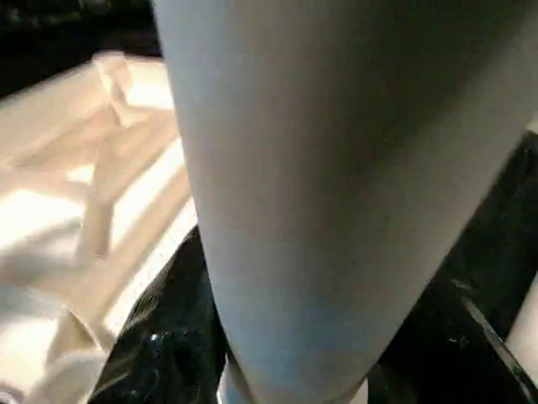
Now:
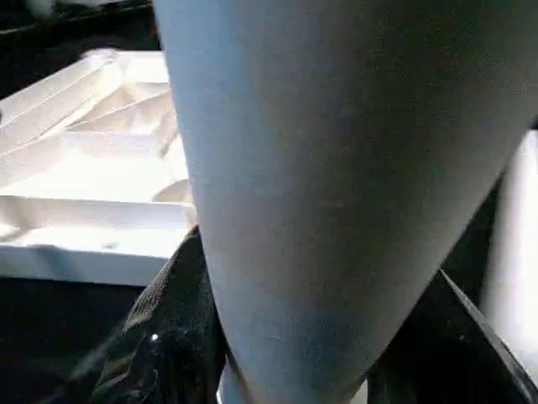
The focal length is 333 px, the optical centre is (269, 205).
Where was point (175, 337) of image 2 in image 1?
on the gripper
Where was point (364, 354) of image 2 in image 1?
on the gripper
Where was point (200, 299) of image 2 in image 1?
on the gripper
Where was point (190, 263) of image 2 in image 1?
on the gripper
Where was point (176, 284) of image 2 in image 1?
on the gripper
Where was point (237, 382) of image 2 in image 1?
on the gripper
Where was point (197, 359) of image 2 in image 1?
on the gripper
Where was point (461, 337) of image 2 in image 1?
on the gripper
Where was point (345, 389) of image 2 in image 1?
on the gripper
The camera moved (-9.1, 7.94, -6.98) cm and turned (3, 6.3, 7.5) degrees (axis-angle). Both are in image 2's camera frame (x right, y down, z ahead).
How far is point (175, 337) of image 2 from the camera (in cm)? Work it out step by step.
Match in image 1: it moves with the camera, so can't triangulate
Depth by eye: about 6.3 cm
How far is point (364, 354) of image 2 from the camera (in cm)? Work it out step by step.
Match in image 1: it moves with the camera, so can't triangulate
Depth by eye: about 6.9 cm
